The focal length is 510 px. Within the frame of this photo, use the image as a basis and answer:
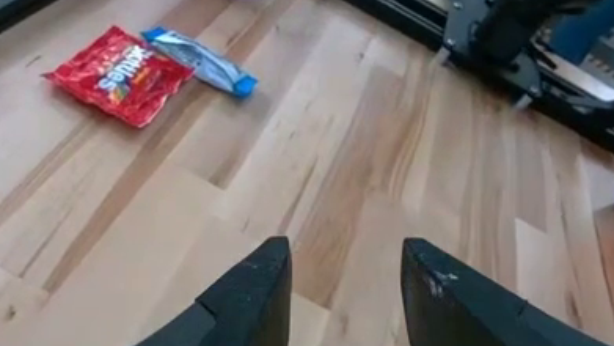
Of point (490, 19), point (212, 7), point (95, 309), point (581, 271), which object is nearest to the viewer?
point (95, 309)

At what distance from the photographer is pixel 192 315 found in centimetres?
6.9

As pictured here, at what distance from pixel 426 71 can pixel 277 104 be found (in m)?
0.21

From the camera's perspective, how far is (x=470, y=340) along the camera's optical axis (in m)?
0.07

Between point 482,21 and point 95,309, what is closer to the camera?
point 95,309

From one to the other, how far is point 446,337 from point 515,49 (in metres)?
0.55

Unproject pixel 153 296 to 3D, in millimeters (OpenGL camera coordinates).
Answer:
(-80, -64, -264)

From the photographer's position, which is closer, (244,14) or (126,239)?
(126,239)

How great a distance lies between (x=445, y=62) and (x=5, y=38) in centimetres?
42.5

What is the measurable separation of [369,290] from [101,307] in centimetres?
16.0

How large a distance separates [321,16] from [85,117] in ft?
0.95

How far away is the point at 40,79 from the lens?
1.075ft

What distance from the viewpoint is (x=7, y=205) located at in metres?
0.26

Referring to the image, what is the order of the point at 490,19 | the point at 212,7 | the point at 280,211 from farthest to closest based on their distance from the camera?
1. the point at 490,19
2. the point at 212,7
3. the point at 280,211

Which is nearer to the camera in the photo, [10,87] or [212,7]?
[10,87]

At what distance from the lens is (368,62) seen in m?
0.51

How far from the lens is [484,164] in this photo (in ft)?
1.55

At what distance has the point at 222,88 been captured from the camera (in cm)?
39.2

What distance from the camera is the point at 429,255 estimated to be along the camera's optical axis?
0.10 meters

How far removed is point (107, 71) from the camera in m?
0.34

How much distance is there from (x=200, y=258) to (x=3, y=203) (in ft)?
0.35

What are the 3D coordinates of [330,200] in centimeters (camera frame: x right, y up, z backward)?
(1.7, -2.0, -36.2)

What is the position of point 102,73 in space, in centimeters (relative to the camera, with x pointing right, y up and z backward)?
(-13.8, 6.7, -34.2)
